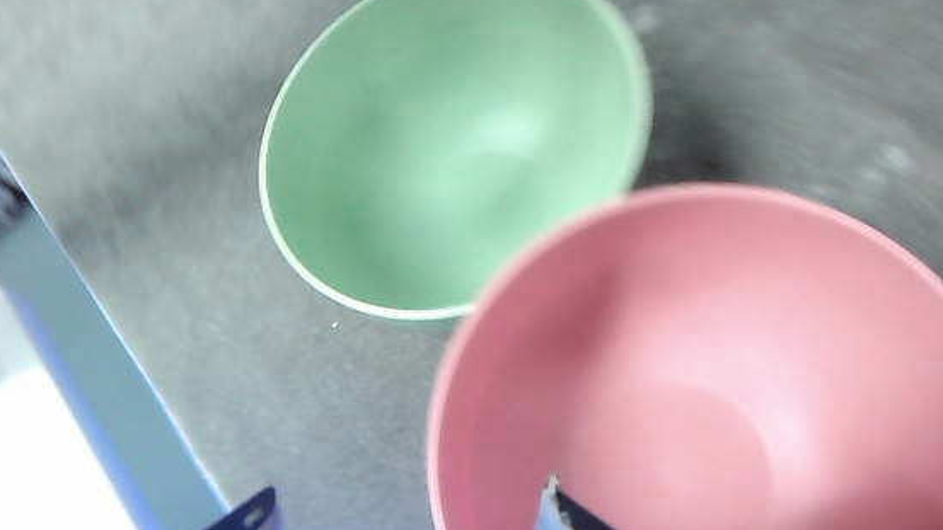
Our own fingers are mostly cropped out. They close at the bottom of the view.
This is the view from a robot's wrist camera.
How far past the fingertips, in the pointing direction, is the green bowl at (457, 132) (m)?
0.249 m
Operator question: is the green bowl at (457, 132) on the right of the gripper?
Yes
